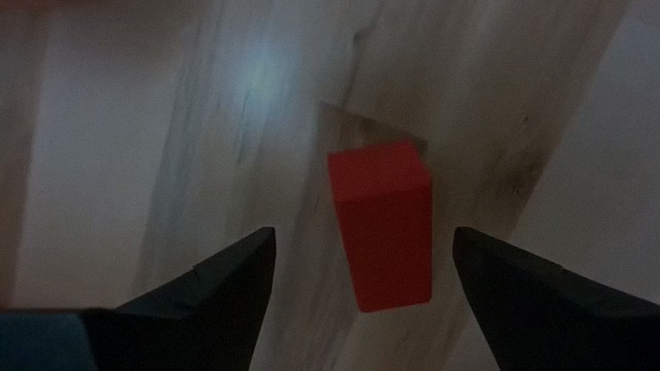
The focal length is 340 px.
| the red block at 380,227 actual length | 5.7 centimetres. |
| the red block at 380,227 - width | 2.7 centimetres. |
